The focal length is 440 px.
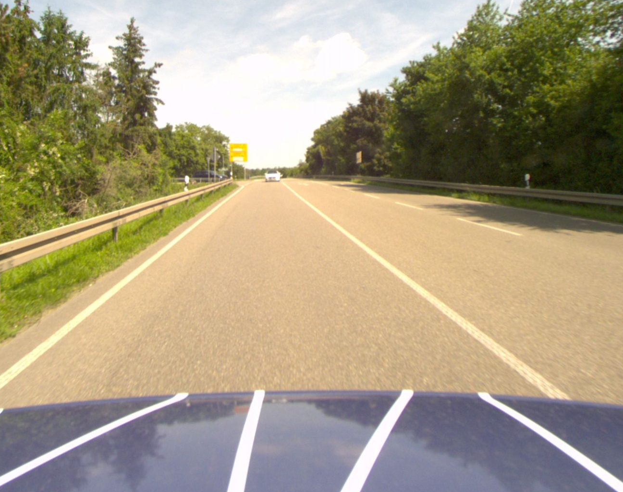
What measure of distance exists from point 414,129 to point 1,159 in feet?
88.8

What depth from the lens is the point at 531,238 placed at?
10734mm

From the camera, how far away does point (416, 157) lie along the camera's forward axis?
35692 mm

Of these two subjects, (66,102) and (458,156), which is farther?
(458,156)

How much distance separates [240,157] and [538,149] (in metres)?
48.6

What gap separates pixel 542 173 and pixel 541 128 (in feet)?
7.09

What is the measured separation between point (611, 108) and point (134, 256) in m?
17.3

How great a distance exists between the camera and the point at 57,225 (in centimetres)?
1355

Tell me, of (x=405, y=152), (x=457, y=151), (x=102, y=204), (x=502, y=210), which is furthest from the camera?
(x=405, y=152)

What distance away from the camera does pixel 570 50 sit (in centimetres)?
2128

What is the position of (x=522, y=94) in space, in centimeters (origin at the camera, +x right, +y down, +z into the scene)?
(1060, -778, 2274)

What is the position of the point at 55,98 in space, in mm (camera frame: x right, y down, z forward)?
(-13253, -7482, 20217)

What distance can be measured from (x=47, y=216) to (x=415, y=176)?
29.2 m

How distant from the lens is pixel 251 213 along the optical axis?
15.7 m

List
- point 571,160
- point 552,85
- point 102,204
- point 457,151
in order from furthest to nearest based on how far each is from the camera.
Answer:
point 457,151 > point 552,85 > point 102,204 > point 571,160

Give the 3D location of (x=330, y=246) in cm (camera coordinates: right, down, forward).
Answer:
(32, -4, 947)

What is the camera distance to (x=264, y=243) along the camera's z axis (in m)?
9.75

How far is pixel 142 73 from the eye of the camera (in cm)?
2820

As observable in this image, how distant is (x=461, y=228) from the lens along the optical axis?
12.0 metres

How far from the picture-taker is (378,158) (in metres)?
52.1

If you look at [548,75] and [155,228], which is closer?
[155,228]

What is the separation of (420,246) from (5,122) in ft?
57.4

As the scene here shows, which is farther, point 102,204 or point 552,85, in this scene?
point 552,85
